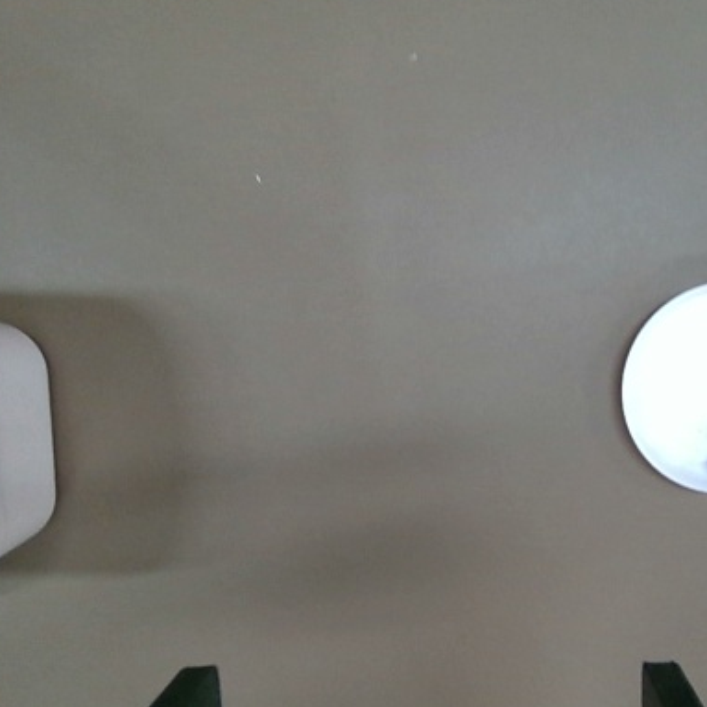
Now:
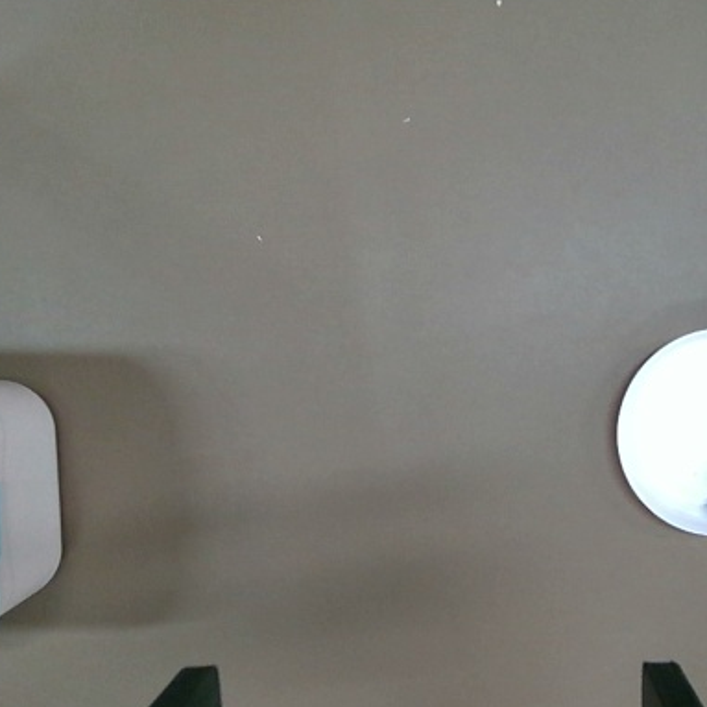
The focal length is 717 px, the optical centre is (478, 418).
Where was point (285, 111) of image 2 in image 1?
[285, 44]
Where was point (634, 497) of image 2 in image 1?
[637, 453]
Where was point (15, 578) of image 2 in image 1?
[9, 523]
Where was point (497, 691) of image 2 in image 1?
[494, 643]
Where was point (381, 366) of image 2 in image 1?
[382, 314]
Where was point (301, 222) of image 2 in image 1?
[302, 162]
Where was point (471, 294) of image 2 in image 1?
[476, 241]
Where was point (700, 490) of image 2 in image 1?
[704, 446]
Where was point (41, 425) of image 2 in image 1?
[33, 368]
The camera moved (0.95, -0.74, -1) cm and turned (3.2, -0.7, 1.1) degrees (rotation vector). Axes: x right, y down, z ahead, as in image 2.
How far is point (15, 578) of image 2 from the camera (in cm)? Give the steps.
Match in image 1: (9, 523)
Lens distortion: small
Corrected for the turn = (9, 523) rotated by (-3.2, 0.7, -1.1) degrees = (19, 572)
Shift in y = 572 − 578 = -6 px, too small to triangulate
Depth ≈ 56.6 cm
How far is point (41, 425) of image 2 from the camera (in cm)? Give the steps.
Match in image 1: (33, 368)
Lens distortion: small
Corrected for the turn = (33, 368) rotated by (-3.2, 0.7, -1.1) degrees = (45, 417)
Shift in y = 417 − 425 = -8 px, too small to triangulate
Depth ≈ 61.6 cm
